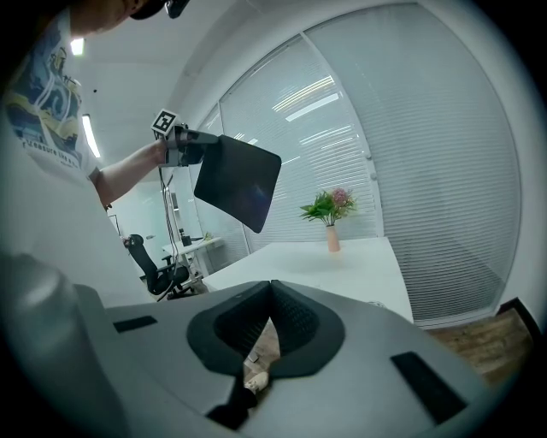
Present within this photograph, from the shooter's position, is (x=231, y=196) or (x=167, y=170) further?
(x=167, y=170)

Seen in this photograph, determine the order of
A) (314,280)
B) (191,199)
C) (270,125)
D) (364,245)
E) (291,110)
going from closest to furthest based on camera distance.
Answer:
(314,280) < (364,245) < (291,110) < (270,125) < (191,199)

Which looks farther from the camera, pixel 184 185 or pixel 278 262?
pixel 184 185

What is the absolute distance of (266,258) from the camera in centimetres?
75.7

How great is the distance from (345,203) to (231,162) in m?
0.53

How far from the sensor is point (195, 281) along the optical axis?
2.13m

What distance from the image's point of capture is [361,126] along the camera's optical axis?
1.793 feet

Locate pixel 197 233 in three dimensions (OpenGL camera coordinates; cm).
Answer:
(-141.8, -33.1, -219.2)

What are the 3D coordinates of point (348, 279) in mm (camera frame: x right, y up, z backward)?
(258, -217, -380)

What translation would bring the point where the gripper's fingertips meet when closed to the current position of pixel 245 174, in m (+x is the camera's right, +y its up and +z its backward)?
(-0.064, 0.160, -0.215)

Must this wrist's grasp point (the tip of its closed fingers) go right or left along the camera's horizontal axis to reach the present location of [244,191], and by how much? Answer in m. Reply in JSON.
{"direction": "left", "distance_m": 0.069}

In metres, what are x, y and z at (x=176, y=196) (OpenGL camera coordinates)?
(-2.417, 0.499, -2.772)

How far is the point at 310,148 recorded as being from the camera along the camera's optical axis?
0.77 meters

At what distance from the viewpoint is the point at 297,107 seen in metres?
0.75

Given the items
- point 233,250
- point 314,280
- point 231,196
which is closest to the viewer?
point 231,196

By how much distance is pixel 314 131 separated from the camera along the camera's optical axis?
72.2 centimetres

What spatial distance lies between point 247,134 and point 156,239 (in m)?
3.71

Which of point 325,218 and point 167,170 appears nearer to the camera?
point 325,218

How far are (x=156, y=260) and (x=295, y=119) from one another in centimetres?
420.9

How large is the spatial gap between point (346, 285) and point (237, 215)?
406mm

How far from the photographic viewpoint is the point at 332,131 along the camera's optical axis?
66.1 cm

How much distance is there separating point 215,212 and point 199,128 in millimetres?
1392

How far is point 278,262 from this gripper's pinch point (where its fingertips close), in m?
0.60

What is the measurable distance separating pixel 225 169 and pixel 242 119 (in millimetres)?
1117

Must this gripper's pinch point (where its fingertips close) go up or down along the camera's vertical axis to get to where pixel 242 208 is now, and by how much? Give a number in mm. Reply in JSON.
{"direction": "up", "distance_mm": 74}

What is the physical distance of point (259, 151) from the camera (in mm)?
310

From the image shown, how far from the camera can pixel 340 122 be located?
617 millimetres
